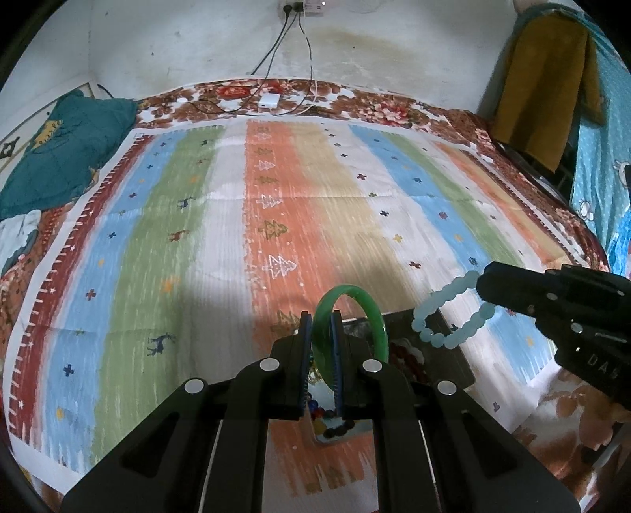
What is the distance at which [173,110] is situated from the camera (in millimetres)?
623

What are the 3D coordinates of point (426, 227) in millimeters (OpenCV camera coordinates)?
(187, -59, 394)

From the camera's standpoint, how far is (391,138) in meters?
0.69

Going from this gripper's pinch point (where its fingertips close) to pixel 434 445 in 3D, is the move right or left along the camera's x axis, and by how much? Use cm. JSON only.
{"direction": "right", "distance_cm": 3.4}

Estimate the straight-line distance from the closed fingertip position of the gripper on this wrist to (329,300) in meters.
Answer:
0.01

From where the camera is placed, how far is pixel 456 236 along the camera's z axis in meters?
0.40

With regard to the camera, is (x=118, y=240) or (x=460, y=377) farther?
(x=118, y=240)

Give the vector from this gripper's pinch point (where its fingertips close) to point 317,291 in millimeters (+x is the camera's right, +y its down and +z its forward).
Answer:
(-3, 1, 150)

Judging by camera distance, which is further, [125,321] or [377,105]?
[377,105]

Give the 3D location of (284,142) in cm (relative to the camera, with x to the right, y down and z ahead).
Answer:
(-8.5, -29.0, 54.0)

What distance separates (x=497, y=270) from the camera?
114 mm

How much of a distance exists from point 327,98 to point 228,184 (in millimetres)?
660

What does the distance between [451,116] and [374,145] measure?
706mm

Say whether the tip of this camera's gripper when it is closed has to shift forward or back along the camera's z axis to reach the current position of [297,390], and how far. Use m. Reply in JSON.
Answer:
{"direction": "back", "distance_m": 0.060}

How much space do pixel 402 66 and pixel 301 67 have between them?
470 millimetres

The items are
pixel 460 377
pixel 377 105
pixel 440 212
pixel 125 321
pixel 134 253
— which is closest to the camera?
pixel 460 377

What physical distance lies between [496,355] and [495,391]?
53mm

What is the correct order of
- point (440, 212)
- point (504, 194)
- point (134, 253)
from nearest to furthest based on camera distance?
point (134, 253) → point (440, 212) → point (504, 194)

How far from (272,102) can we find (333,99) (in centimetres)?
23.7

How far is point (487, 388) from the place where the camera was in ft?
0.67

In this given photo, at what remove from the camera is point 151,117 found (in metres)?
0.59

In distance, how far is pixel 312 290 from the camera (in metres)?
0.28

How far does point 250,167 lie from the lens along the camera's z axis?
1.456 feet

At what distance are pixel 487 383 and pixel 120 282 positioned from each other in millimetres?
471

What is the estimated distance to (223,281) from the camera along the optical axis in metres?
0.27

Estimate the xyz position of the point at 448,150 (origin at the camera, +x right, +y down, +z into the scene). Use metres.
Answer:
(0.485, -0.413, 0.751)
